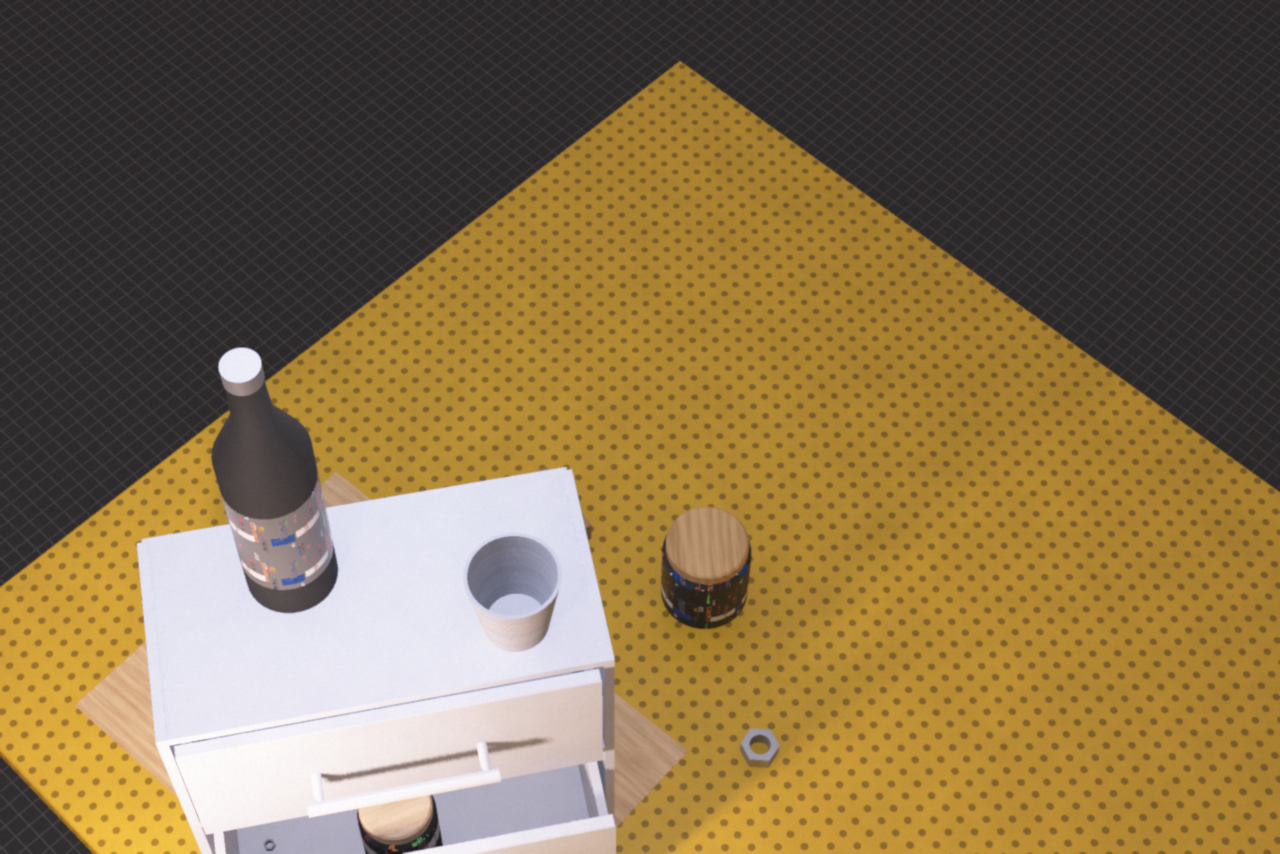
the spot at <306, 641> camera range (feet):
6
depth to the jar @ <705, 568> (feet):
7
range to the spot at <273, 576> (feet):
6
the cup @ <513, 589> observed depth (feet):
6
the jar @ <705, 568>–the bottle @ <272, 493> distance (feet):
2
